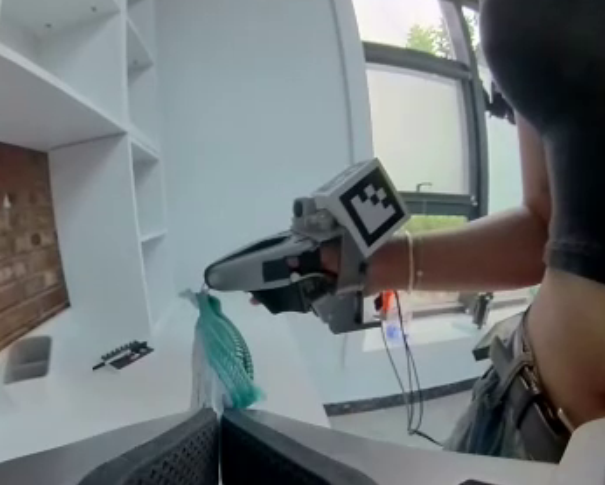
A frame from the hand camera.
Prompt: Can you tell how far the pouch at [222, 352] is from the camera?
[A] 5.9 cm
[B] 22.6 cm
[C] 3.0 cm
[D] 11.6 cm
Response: D

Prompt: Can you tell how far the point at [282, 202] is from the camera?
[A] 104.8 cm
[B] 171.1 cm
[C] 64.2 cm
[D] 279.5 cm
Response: A

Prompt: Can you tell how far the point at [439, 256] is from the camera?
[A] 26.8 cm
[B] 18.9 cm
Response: A

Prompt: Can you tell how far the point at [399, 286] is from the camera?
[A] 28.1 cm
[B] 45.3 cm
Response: A

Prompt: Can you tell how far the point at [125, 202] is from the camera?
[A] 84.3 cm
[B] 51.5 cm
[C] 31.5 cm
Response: B

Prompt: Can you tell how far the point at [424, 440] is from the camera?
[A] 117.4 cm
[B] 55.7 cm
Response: A

